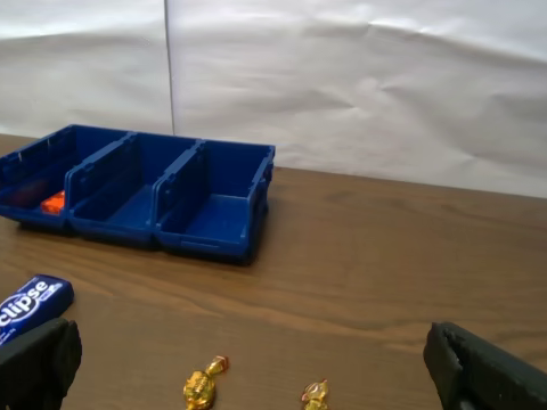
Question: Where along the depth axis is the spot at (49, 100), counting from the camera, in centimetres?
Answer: 62.4

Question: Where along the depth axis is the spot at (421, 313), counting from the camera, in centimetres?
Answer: 34.6

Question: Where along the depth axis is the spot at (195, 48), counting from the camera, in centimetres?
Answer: 53.2

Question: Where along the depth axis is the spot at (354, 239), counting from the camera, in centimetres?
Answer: 44.6

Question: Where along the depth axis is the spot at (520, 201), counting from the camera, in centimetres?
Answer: 55.5

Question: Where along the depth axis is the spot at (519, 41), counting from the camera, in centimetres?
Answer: 46.8

